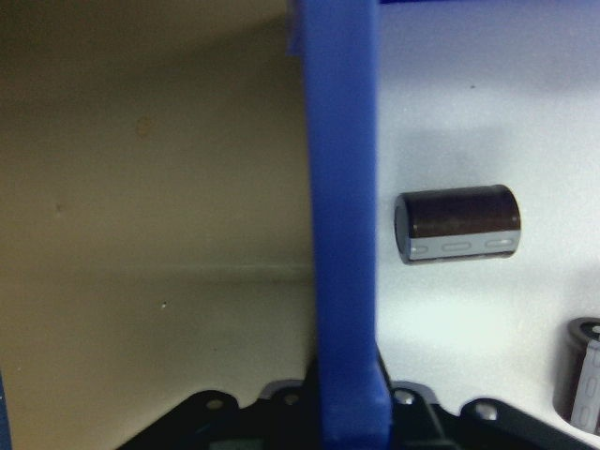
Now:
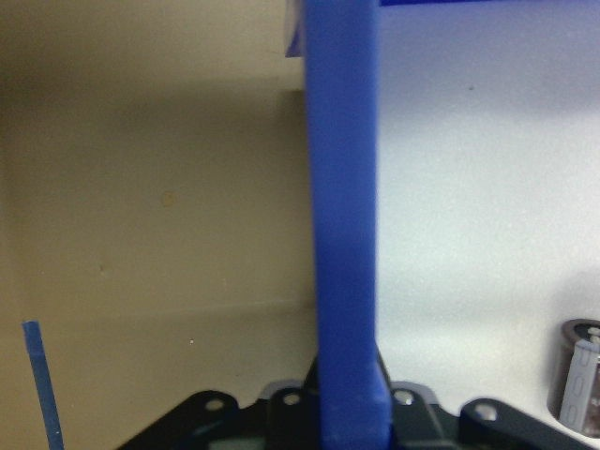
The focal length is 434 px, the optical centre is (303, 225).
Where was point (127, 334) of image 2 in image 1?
[87, 290]
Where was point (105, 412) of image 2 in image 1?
[57, 378]
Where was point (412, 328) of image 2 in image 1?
[427, 311]
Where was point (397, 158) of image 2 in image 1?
[432, 103]
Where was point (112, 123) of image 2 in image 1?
[77, 25]
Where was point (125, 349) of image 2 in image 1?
[83, 308]
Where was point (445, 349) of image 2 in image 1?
[463, 338]
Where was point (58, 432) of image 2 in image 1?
[1, 397]
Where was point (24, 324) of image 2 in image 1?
out of view
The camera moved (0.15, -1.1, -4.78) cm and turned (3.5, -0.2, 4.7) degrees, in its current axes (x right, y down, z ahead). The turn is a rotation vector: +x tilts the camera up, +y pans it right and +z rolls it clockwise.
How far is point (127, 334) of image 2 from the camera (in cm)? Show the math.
Match in image 1: (87, 290)
Lens distortion: small
Corrected for the turn = (87, 290) rotated by (-3.5, 0.2, -4.7) degrees = (93, 335)
Shift in x = 93 - 127 = -34 px
Pixels from centre = 93 - 303 = -210 px
Depth = (focal length · move right - pixels from centre · move ahead) / shift = (434 · 0.15 - (-210) · (-4.78)) / (-34) = (65.1 - 1003.8) / (-34) = -938.7 / (-34) = 27.6 cm
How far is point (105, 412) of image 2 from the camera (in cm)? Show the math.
Match in image 1: (57, 378)
Lens distortion: small
Corrected for the turn = (57, 378) rotated by (-3.5, 0.2, -4.7) degrees = (68, 428)
Shift in x = 68 - 105 = -37 px
Pixels from centre = 68 - 303 = -235 px
Depth = (focal length · move right - pixels from centre · move ahead) / shift = (434 · 0.15 - (-235) · (-4.78)) / (-37) = (65.1 - 1123.3) / (-37) = -1058.2 / (-37) = 28.6 cm
